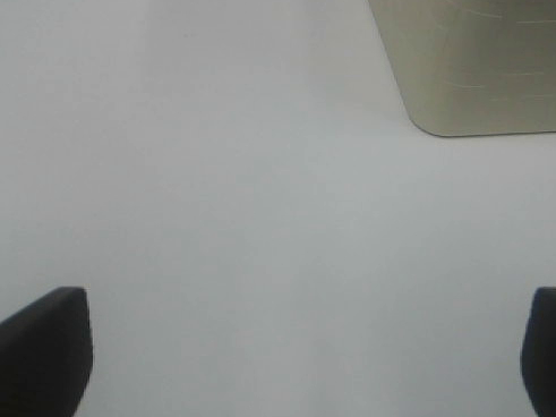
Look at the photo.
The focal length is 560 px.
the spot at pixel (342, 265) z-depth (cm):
40
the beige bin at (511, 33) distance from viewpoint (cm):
39
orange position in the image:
orange not visible
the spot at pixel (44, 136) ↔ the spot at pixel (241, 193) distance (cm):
17
